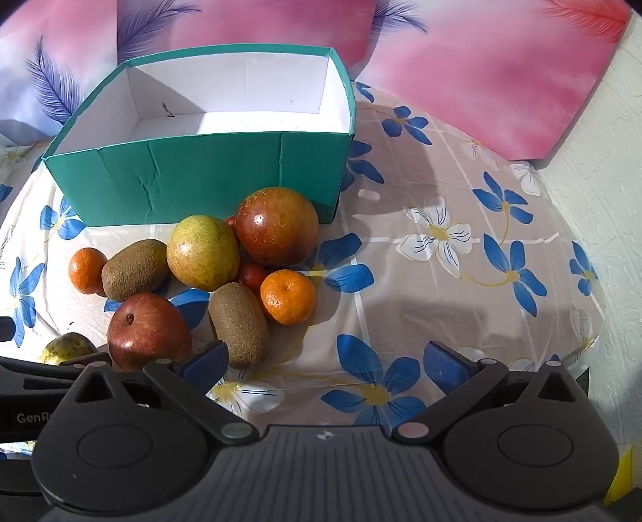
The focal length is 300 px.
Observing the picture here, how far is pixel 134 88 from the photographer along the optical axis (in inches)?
11.78

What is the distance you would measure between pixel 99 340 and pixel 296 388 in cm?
18.4

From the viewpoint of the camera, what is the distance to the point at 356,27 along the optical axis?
36.1 centimetres

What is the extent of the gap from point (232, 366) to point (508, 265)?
1.046ft

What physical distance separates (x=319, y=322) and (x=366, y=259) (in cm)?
7.8

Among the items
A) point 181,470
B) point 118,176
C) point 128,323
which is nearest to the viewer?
point 181,470

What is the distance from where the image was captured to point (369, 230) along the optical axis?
0.301 meters

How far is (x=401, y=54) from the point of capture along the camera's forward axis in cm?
39.2

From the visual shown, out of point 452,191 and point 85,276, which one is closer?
point 85,276

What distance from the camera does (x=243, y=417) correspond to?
20.5 centimetres

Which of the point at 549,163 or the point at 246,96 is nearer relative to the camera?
the point at 246,96

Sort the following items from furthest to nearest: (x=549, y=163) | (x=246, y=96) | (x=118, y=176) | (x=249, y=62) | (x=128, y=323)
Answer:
1. (x=549, y=163)
2. (x=246, y=96)
3. (x=249, y=62)
4. (x=118, y=176)
5. (x=128, y=323)

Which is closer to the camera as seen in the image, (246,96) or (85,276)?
(85,276)

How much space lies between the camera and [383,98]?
44.5cm

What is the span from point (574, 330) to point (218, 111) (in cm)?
57.4

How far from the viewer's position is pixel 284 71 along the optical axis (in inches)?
12.85

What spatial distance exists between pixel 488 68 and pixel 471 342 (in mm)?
408

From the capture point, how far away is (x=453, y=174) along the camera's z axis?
37.3cm

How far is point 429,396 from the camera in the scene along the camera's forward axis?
230 mm

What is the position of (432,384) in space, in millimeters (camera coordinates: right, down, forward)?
(94, 98, 235)

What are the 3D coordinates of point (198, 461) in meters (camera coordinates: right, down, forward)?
(-0.022, 0.033, 0.041)

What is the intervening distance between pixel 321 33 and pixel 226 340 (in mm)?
463

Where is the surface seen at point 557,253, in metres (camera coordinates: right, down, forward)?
(0.339, -0.026, 0.337)
